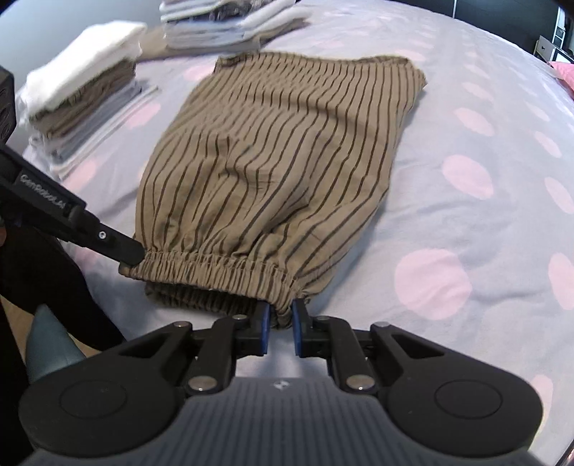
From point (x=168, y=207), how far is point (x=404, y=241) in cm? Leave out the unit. 20
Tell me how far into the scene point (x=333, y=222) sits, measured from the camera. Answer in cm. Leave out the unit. 17
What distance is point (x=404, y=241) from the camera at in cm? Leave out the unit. 21
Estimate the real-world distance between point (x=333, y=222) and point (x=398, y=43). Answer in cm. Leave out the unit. 58
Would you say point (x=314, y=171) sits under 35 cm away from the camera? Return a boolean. True
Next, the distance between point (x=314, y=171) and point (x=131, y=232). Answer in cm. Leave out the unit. 19
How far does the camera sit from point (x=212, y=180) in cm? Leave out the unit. 21
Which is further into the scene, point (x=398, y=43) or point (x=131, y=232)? point (x=398, y=43)
